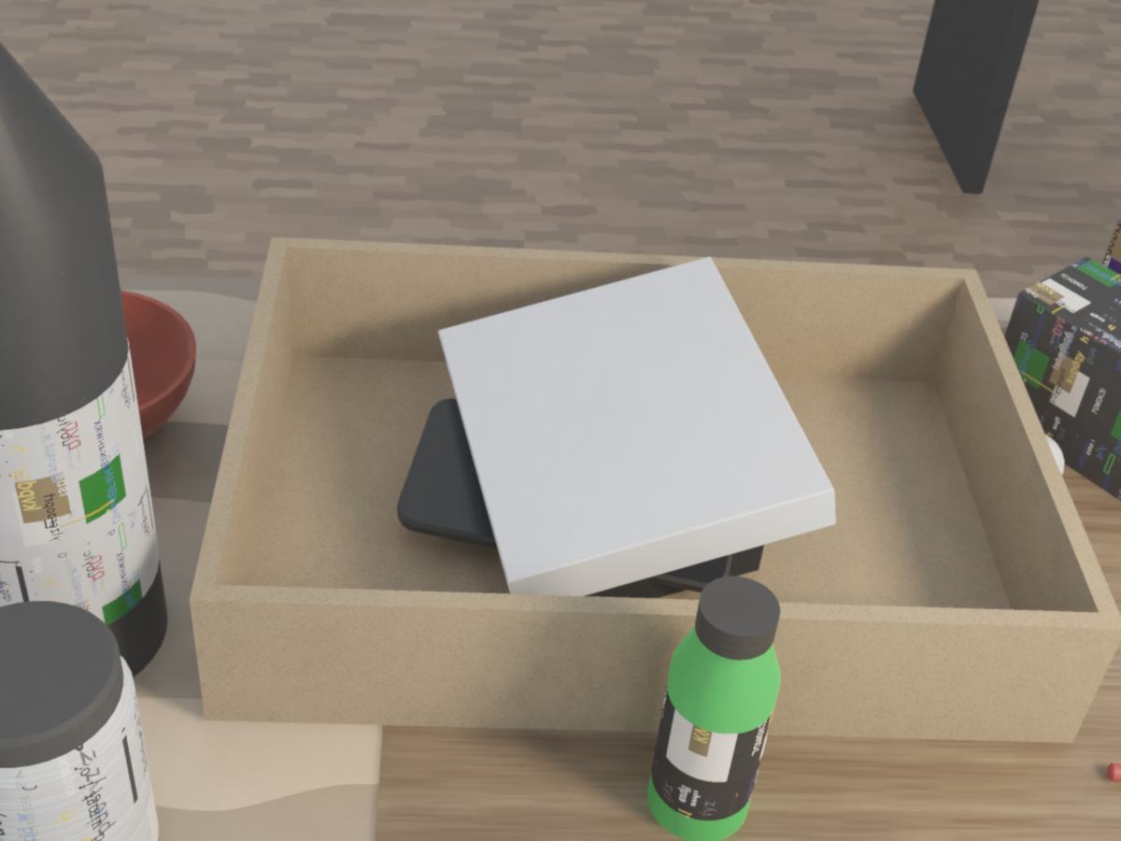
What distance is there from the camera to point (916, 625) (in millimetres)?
606

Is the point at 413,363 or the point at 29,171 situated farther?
the point at 413,363

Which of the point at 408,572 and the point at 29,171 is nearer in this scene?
the point at 29,171

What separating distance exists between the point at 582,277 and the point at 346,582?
0.701 feet

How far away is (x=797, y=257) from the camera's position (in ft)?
7.70

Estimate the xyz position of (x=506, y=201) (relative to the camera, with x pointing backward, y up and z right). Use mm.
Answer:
(-2412, 356, -87)

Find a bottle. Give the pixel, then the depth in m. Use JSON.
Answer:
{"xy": [716, 712], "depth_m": 0.553}

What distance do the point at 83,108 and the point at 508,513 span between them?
6.981 feet

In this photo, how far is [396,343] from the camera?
32.34 inches

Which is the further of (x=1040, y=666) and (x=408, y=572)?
(x=408, y=572)

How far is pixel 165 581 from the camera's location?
0.69 metres

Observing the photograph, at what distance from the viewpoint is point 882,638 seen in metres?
0.61

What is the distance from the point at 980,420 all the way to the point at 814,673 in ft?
0.69

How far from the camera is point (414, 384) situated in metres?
0.81

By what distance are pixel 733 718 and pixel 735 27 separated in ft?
8.51

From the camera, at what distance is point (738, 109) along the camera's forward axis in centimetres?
270.7

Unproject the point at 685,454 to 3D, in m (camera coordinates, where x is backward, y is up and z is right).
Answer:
(-0.662, -0.015, 0.056)

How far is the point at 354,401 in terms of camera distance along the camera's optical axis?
799mm
